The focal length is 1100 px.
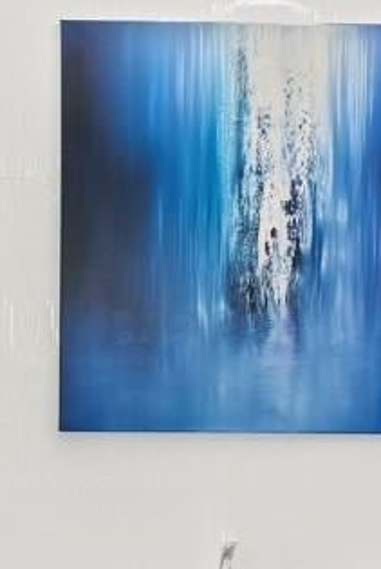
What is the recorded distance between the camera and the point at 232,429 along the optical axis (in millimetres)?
3014

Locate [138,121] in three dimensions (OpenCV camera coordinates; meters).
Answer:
(-0.14, -0.44, 3.14)

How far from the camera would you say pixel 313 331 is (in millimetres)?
3028

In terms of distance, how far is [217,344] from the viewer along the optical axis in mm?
3038

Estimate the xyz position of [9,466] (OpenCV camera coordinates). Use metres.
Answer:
(-0.50, 0.51, 3.07)

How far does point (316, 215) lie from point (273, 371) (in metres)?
0.44

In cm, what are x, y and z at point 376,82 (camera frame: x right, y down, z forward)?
(51, -55, 312)

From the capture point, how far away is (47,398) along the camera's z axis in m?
3.08

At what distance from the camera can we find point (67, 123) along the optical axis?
3.15m

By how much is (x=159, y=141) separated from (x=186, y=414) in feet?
2.47

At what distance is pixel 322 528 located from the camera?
2990 mm

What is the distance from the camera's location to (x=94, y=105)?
316cm

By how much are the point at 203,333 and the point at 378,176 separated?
65 centimetres

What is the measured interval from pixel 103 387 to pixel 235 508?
494mm

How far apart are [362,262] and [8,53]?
1134mm

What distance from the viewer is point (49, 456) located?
3066mm

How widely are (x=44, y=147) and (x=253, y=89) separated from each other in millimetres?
600

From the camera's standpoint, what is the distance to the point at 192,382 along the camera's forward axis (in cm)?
303
